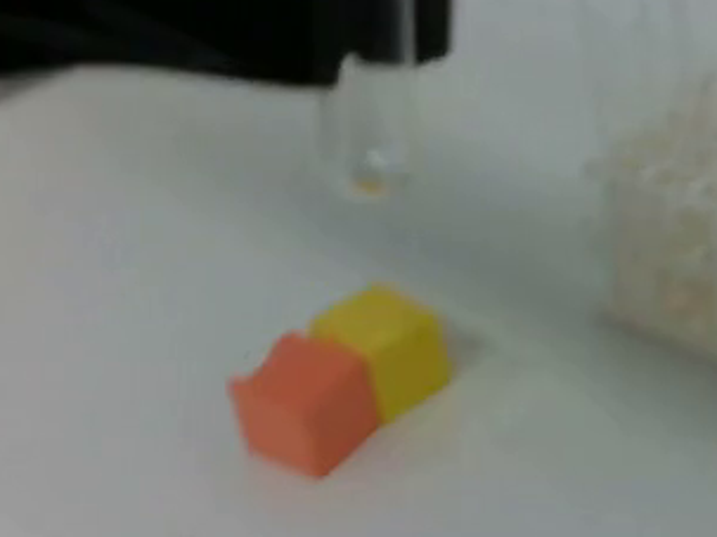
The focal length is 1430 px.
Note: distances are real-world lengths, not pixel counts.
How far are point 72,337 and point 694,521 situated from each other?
0.844ft

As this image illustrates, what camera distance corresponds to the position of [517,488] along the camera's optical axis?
0.44 m

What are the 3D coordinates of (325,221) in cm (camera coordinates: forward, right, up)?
(59.6, -1.4, 2.0)

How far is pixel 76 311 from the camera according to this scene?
0.57 m

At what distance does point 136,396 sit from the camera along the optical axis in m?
0.52

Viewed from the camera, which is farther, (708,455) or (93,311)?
(93,311)

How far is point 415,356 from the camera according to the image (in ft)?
1.58

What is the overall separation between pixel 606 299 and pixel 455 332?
0.187ft

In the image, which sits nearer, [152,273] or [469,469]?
[469,469]

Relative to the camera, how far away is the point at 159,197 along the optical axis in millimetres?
637

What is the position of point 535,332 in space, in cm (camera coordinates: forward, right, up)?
(50.8, 6.3, -2.3)

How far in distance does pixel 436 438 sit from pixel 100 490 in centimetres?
11.3

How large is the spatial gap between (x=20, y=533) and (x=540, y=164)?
265mm

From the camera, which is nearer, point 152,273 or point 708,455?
point 708,455

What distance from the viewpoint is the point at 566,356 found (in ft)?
1.62

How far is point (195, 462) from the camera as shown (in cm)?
48.3

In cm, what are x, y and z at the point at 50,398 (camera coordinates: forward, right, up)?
(52.7, -11.1, -4.8)

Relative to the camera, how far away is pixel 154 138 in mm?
682

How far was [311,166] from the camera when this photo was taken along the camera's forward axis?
63.6 centimetres

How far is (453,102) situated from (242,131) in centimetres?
9.8
